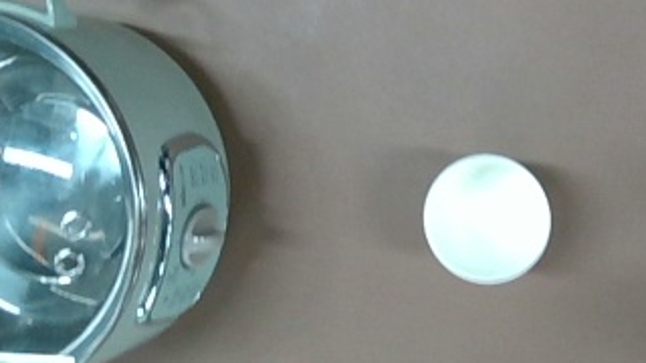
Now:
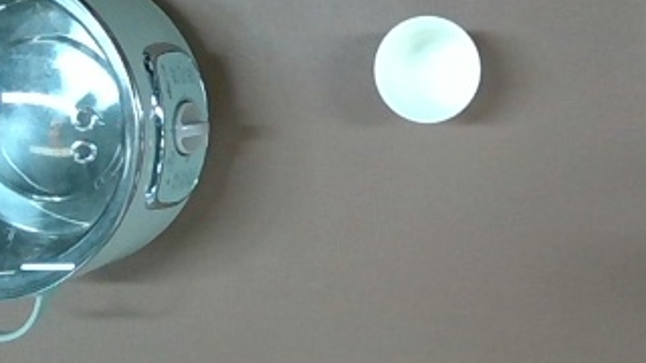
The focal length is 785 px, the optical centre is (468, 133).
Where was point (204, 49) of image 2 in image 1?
[238, 133]
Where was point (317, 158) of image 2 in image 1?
[345, 278]
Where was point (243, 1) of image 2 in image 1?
[290, 86]
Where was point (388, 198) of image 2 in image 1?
[418, 338]
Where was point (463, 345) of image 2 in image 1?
out of view
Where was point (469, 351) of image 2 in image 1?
out of view
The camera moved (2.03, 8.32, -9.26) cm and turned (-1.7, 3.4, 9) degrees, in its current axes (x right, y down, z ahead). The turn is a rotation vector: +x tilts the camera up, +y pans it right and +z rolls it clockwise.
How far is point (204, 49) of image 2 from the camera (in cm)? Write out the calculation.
Match in image 1: (238, 133)
Lens distortion: small
With the camera's turn undone = (238, 133) rotated by (1.7, -3.4, -9) degrees = (188, 150)
Shift in y = 150 - 49 = 101 px
Pixels from centre = 150 - 133 = 17 px
Depth = (focal length * move down - pixels from centre * move ahead) / shift = (785 * 8.32 - 17 * (-9.26)) / 101 = (6531.2 - (-157.42)) / 101 = 6688.62 / 101 = 66.2 cm
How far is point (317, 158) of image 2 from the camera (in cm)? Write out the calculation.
Match in image 1: (345, 278)
Lens distortion: small
With the camera's turn undone = (345, 278) rotated by (1.7, -3.4, -9) degrees = (320, 277)
Shift in y = 277 - 158 = 119 px
Pixels from centre = 277 - 133 = 144 px
Depth = (focal length * move down - pixels from centre * move ahead) / shift = (785 * 8.32 - 144 * (-9.26)) / 119 = (6531.2 - (-1333.44)) / 119 = 7864.64 / 119 = 66.1 cm
